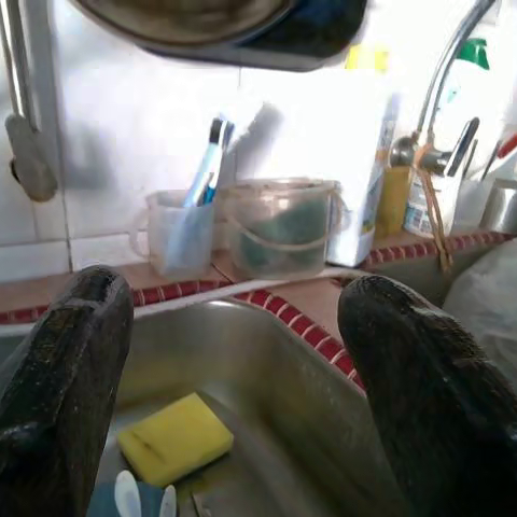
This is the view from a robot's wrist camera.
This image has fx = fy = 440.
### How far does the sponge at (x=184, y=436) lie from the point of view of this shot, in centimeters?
41.4 cm.

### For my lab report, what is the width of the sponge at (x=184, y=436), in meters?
0.065 m.

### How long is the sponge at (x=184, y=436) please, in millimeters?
91 mm.

